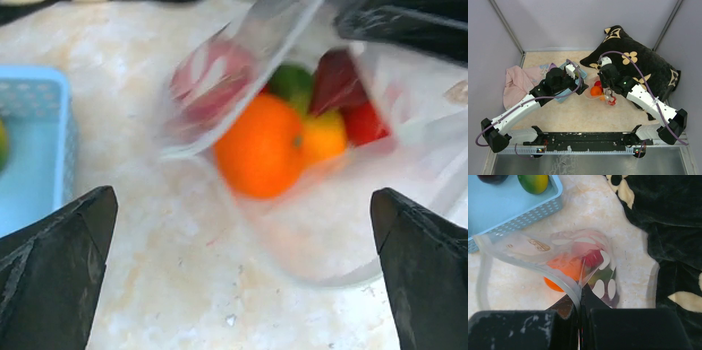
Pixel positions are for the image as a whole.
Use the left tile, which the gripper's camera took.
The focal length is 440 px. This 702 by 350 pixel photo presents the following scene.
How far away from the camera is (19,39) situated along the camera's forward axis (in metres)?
0.428

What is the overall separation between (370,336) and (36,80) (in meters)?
0.351

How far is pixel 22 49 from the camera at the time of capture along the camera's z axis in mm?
425

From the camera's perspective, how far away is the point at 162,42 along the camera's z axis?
0.447 metres

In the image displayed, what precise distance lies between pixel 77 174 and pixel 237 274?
0.169 metres

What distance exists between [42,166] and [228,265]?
0.187 m

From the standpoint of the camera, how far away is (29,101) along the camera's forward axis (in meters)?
0.365

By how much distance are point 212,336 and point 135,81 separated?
0.809 ft

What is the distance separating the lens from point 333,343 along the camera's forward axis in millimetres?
391

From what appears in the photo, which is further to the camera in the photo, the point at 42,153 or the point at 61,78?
the point at 42,153

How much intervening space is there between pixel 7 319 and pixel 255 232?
33.0 cm

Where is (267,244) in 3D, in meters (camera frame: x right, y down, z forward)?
(0.030, 0.062, 0.406)

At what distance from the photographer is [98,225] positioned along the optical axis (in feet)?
0.441

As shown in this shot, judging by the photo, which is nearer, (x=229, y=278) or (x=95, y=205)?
(x=95, y=205)

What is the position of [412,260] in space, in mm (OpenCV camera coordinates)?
(46, 22, 114)

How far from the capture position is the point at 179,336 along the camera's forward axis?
1.238 ft

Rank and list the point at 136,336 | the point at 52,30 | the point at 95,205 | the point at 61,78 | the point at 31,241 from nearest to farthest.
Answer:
1. the point at 31,241
2. the point at 95,205
3. the point at 61,78
4. the point at 136,336
5. the point at 52,30

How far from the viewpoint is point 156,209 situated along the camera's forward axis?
402mm

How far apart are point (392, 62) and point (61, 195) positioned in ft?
0.776

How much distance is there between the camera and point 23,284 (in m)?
0.092

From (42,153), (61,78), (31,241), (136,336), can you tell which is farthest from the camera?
(42,153)

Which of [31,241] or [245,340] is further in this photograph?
[245,340]

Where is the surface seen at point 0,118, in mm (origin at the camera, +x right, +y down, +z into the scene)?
(-209, -50, 395)
